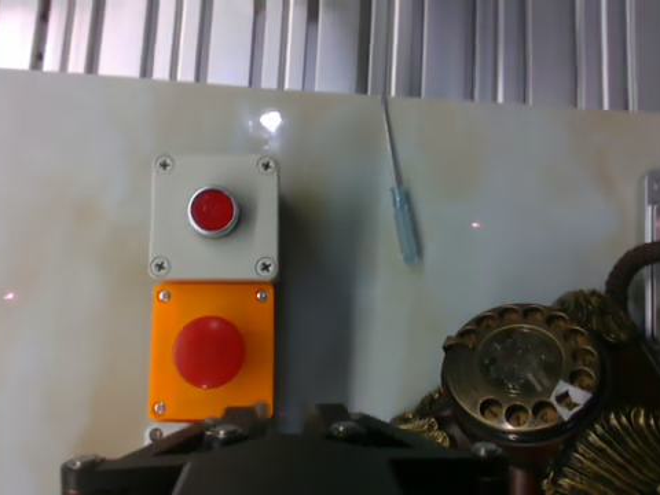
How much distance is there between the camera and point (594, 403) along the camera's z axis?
329mm

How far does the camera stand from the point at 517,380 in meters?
0.344

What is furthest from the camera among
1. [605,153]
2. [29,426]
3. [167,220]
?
[605,153]

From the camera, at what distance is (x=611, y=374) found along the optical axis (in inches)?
13.42

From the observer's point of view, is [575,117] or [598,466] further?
[575,117]

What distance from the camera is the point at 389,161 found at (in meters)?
0.451

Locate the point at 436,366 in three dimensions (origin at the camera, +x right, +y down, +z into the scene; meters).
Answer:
(0.073, 0.082, 0.432)

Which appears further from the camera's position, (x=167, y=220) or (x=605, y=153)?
(x=605, y=153)

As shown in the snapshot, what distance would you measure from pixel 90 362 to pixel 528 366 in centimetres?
27.8

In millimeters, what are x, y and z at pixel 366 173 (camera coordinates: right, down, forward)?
(26, -53, 448)

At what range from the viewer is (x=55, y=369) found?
41.0 centimetres

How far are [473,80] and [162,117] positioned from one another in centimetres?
23.0

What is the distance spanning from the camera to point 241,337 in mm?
344

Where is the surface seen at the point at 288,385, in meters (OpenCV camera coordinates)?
(-0.029, 0.094, 0.422)

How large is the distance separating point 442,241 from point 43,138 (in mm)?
292

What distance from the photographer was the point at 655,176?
1.499 ft

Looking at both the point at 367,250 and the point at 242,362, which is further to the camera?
the point at 367,250

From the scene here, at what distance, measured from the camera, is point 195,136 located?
44.2 centimetres

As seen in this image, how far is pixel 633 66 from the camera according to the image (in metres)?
0.481

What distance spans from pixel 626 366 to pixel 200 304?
252 mm

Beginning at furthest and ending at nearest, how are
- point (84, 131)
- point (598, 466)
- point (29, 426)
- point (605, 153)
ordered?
point (605, 153), point (84, 131), point (29, 426), point (598, 466)

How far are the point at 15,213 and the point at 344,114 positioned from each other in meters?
0.242

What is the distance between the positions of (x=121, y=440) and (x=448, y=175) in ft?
0.954
